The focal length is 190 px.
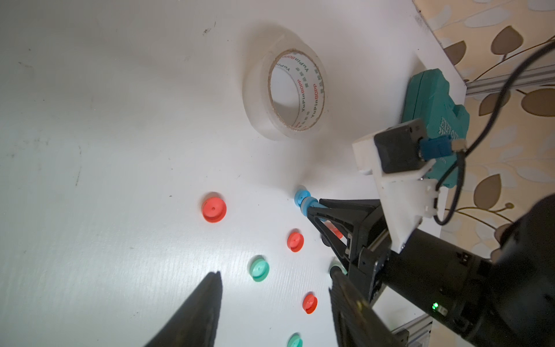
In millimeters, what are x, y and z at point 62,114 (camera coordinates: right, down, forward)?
(-167, -43, 150)

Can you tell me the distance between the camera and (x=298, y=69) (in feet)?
0.793

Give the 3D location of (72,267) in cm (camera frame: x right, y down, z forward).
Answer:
(-17.0, 7.3, 16.1)

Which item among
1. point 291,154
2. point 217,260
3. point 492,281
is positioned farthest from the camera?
point 291,154

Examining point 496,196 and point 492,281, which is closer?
point 492,281

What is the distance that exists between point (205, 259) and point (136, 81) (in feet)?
0.591

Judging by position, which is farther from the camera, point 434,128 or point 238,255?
point 434,128

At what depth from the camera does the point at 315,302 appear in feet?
1.062

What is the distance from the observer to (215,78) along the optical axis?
0.684 feet

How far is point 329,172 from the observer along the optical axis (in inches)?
12.46

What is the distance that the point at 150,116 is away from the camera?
0.180 m

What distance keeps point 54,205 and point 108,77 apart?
0.345ft

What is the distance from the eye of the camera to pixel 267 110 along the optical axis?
0.644 feet

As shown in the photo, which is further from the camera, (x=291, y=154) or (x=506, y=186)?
(x=506, y=186)

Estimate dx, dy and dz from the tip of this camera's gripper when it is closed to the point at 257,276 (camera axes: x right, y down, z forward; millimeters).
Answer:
(-26, 78, 163)

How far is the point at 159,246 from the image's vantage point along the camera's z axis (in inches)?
7.64

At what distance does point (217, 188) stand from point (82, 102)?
13.0 centimetres

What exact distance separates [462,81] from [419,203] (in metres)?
0.692

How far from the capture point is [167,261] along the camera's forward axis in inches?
7.85

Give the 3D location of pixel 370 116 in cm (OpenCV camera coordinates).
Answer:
(17.6, -9.9, 36.3)

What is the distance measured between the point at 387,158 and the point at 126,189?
229 millimetres

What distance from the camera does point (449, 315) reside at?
14.9 centimetres

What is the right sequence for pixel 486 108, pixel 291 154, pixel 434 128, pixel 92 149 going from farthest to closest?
pixel 486 108 > pixel 434 128 > pixel 291 154 > pixel 92 149

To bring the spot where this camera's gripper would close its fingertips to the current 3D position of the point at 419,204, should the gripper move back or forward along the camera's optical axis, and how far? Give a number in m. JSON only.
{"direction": "forward", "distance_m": 0.066}

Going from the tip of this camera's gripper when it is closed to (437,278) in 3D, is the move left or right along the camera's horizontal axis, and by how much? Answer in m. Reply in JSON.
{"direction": "right", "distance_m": 0.130}

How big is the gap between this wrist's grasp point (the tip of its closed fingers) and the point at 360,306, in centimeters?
3.9

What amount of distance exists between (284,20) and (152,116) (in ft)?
0.641
